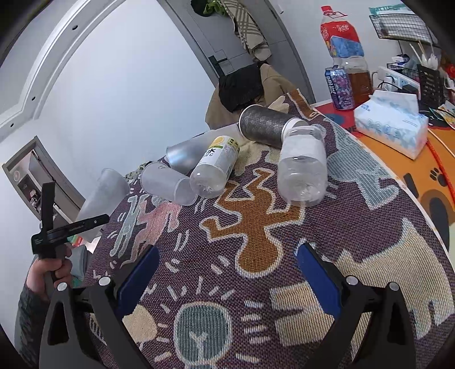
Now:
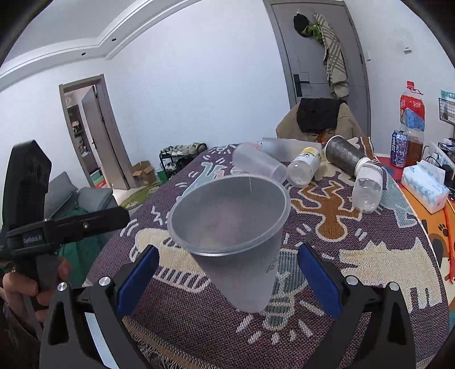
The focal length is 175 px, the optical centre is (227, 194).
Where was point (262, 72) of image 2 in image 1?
[177, 68]
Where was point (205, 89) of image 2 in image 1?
[130, 109]
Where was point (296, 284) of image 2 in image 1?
[215, 349]
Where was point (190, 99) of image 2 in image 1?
[120, 125]
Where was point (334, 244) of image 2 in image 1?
[263, 280]
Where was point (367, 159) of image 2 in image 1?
[295, 121]
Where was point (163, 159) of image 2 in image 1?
hidden
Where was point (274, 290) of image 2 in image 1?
[194, 356]
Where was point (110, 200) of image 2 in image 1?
[87, 256]
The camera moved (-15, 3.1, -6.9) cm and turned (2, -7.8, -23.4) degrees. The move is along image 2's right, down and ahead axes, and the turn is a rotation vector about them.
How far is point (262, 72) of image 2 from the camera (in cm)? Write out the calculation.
Match in image 1: (177, 68)
Lens distortion: too large to triangulate
Depth ≈ 141.7 cm
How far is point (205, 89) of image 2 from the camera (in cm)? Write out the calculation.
Match in image 1: (130, 109)
Lens distortion: too large to triangulate
Depth ≈ 169.7 cm
